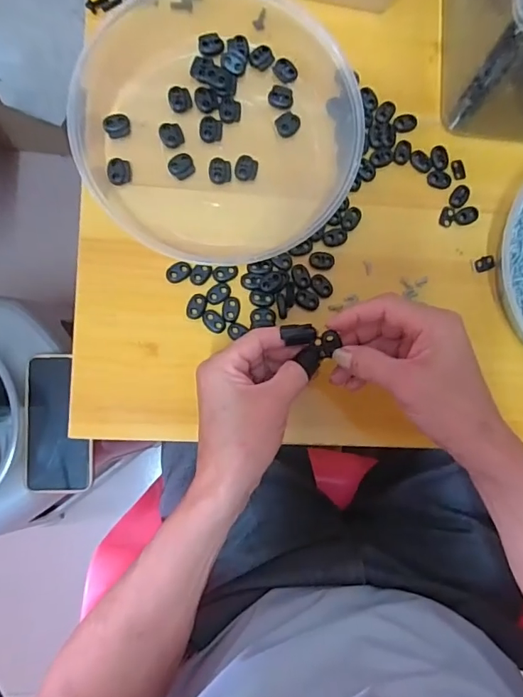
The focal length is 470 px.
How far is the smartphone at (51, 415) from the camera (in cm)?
59.9
